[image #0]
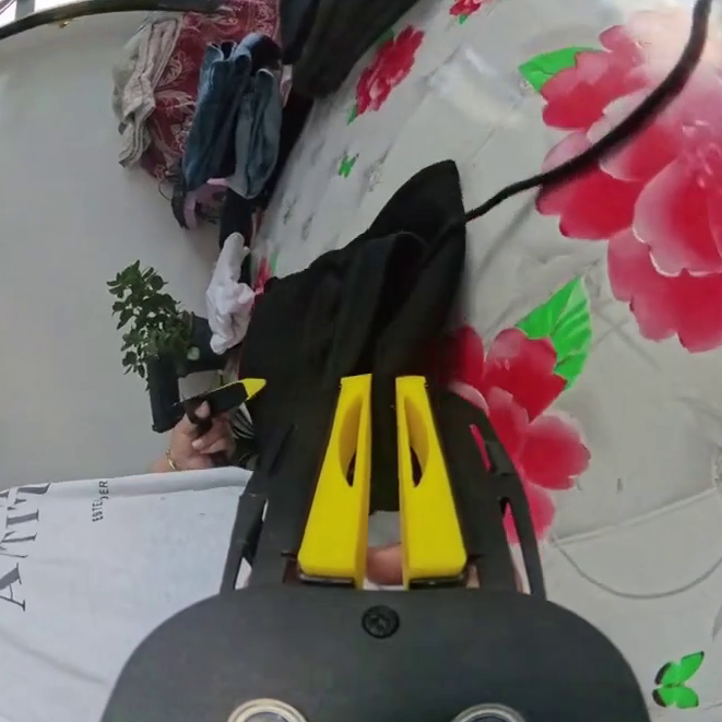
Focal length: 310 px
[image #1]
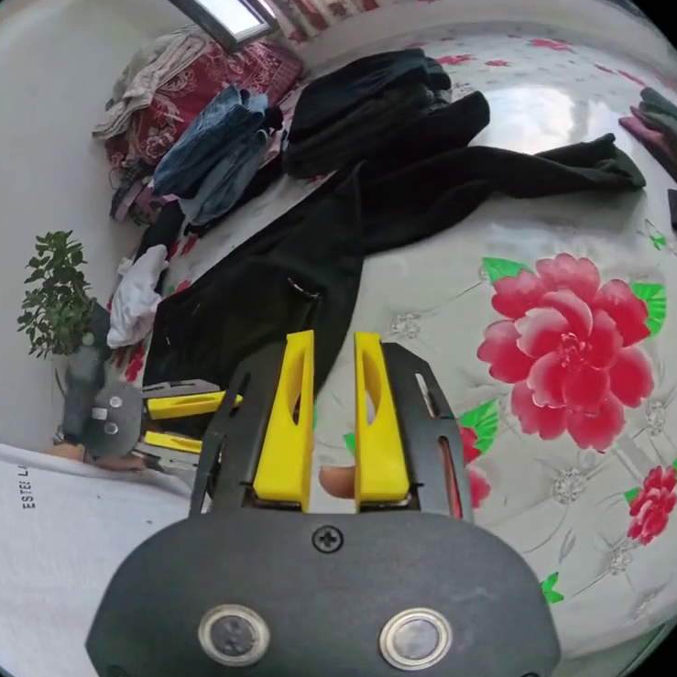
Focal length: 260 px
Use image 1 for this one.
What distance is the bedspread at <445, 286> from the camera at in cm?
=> 31.1 cm
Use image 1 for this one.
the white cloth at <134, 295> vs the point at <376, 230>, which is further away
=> the white cloth at <134, 295>
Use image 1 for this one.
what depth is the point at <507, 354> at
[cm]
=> 24.7 cm
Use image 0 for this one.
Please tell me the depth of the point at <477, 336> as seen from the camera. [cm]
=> 19.5 cm
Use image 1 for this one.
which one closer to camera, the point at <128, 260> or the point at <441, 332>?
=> the point at <441, 332>
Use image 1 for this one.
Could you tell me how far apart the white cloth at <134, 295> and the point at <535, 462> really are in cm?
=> 95.2 cm
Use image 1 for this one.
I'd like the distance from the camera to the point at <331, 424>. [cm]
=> 31.1 cm
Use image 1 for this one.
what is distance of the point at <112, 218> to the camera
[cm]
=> 93.6 cm
